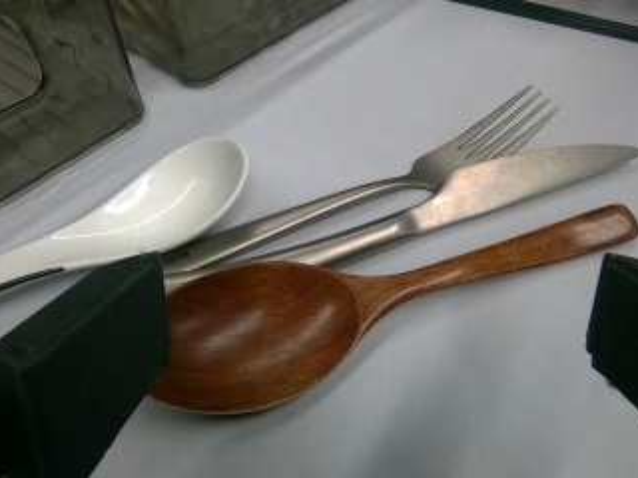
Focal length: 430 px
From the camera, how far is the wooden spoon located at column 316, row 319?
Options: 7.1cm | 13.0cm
13.0cm
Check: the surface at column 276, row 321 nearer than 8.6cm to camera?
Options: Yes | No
No
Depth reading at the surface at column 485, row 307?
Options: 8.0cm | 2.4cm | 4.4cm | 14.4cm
14.4cm
